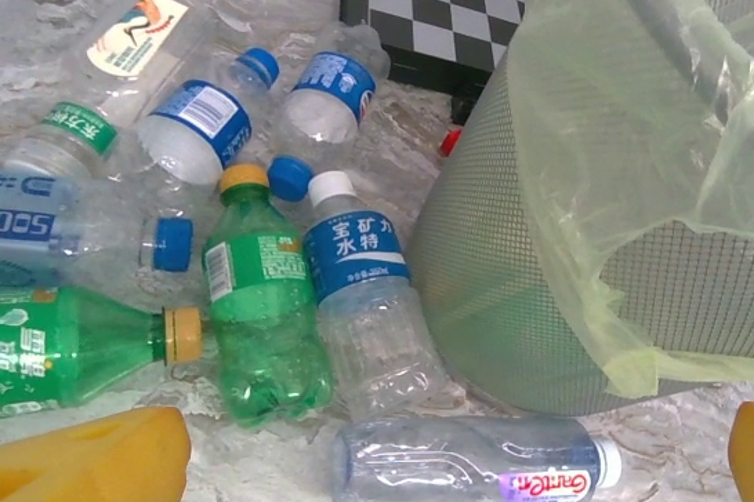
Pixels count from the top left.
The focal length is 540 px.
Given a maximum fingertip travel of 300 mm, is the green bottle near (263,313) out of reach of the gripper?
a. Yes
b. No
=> b.
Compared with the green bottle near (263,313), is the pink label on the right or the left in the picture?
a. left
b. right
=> b.
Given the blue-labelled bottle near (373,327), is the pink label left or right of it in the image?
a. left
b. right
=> b.
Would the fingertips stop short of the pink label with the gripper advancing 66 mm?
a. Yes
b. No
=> a.
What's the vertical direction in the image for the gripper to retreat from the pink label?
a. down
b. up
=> b.
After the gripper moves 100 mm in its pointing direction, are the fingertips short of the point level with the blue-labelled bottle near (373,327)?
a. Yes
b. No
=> a.
